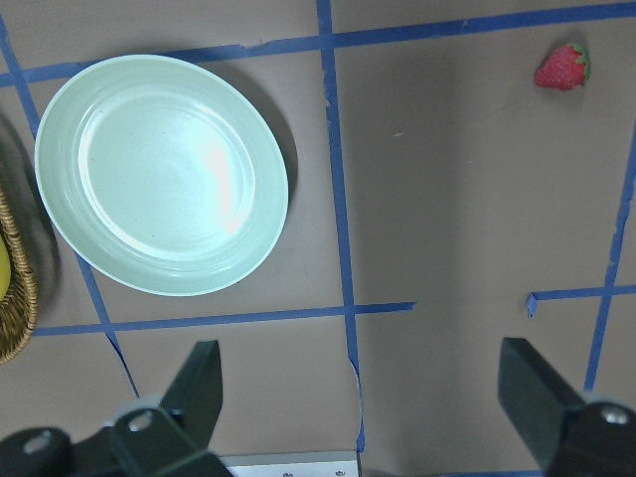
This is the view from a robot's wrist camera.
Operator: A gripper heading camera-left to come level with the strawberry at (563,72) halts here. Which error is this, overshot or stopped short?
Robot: Overshot.
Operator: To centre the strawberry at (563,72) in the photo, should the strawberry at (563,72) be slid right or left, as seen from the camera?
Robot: Left.
